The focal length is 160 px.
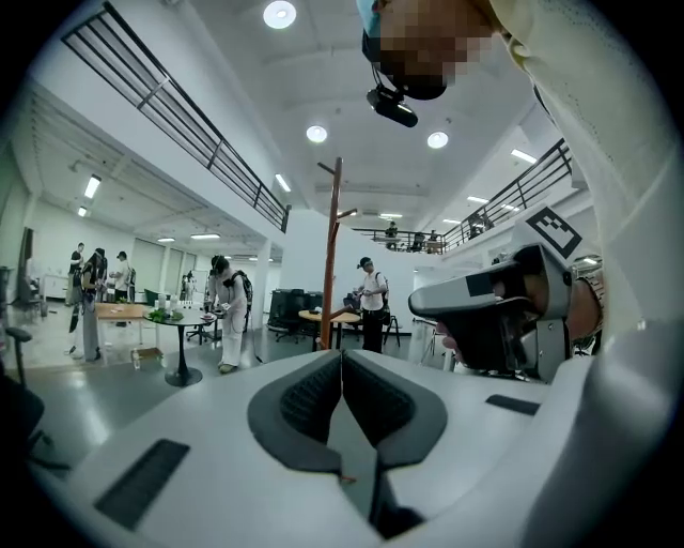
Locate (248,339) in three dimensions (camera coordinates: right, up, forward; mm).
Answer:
(-2002, -1474, 3070)

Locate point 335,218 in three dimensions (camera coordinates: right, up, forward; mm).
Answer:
(-24, 214, 635)

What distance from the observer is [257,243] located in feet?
15.005

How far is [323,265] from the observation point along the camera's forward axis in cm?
490.9

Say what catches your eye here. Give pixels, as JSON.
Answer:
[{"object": "round table", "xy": [181, 324]}]

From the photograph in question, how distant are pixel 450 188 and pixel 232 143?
762.9cm

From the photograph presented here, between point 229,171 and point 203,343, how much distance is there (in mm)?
3519

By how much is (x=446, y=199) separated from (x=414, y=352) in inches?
274.17

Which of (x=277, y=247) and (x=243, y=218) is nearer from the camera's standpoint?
(x=243, y=218)

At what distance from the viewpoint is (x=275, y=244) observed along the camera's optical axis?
4744 millimetres

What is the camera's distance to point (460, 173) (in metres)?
4.692

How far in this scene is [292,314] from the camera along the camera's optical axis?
3.936 metres

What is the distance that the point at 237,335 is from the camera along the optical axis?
1947 mm

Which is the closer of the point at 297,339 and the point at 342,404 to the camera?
the point at 342,404

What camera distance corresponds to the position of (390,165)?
5319mm

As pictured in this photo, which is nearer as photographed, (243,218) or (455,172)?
(243,218)

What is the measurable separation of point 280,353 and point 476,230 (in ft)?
22.144

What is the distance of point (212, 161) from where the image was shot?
211.8cm
